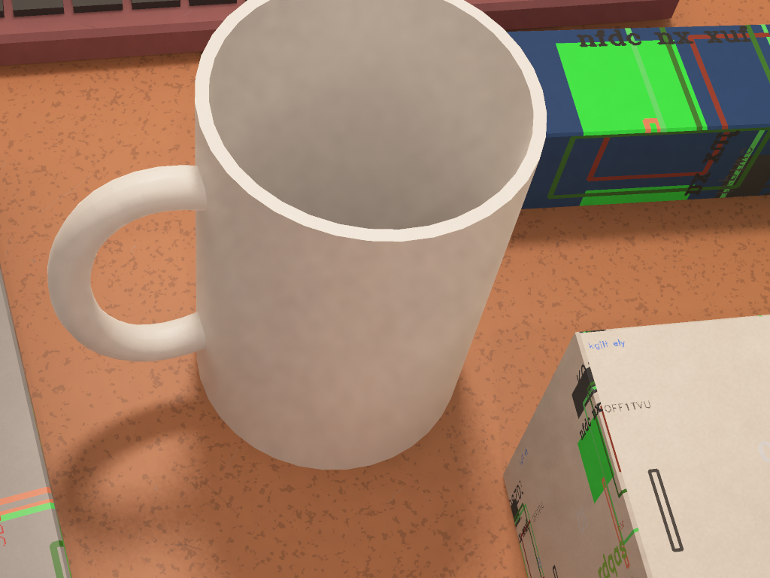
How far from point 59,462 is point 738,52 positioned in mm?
247

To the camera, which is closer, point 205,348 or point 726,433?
point 726,433

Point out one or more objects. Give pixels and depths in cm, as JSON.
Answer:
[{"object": "mug", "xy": [340, 148], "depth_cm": 33.8}]

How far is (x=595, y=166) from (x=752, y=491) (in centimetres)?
14.8

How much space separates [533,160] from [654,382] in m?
0.057

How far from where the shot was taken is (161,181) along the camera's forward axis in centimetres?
26.5

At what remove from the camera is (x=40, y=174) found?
0.381 metres

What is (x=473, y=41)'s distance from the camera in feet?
0.948

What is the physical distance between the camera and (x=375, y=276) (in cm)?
25.7

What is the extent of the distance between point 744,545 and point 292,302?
10.9 cm

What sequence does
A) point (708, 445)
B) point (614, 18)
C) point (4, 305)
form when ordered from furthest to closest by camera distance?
1. point (614, 18)
2. point (4, 305)
3. point (708, 445)

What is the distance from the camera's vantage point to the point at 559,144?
370 mm

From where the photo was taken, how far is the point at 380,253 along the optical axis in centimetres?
25.0

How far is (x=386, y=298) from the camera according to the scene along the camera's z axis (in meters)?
0.265

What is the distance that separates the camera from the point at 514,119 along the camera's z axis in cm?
28.5

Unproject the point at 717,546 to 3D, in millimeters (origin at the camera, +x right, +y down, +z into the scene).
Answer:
(69, 53, 253)

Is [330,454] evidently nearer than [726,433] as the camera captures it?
No

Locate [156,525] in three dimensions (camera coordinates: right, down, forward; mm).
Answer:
(-61, 63, 324)
